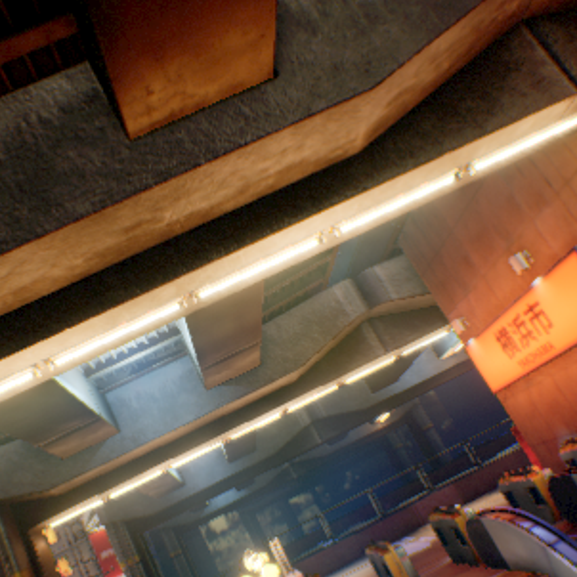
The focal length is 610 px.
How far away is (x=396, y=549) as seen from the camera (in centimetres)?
1291

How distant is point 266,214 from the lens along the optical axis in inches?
364

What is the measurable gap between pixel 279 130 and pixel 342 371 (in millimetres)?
15740

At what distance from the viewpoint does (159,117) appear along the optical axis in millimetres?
7963

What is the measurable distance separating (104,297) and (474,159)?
632cm

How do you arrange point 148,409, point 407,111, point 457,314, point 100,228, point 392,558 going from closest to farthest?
point 100,228
point 407,111
point 392,558
point 457,314
point 148,409

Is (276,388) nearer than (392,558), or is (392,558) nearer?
(392,558)

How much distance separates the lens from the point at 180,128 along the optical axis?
804cm

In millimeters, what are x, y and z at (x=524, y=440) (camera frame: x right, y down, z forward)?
(6811, 4546, 18603)

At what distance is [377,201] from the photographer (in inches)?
395

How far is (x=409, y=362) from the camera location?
128 ft

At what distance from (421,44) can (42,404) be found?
1150 cm

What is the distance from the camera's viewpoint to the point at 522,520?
1061cm

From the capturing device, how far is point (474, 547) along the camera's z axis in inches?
497

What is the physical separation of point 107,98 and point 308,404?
36.8 m

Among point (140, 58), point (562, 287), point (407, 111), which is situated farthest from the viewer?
point (562, 287)

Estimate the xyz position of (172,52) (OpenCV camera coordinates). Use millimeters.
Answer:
(-1364, -2670, 7172)

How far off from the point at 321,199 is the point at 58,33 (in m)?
4.20

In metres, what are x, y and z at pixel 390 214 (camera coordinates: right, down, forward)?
(1.66, -1.19, 10.83)

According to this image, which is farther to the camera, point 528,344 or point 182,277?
point 528,344

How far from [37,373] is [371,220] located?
19.5 feet

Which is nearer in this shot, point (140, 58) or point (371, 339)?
point (140, 58)

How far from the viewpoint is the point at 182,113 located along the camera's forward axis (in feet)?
26.7
